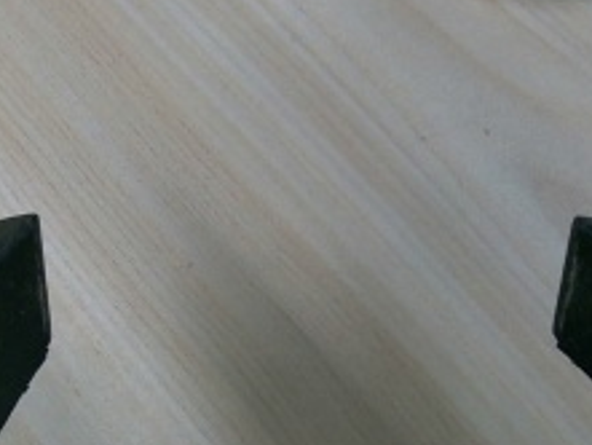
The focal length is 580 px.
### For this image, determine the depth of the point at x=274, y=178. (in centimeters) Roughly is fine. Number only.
15

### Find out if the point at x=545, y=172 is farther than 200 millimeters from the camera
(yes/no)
No

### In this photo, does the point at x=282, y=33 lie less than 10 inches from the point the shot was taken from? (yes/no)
Yes

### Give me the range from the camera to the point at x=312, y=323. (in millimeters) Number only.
142

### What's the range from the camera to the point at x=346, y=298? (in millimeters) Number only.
143

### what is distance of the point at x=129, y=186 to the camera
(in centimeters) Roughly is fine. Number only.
15

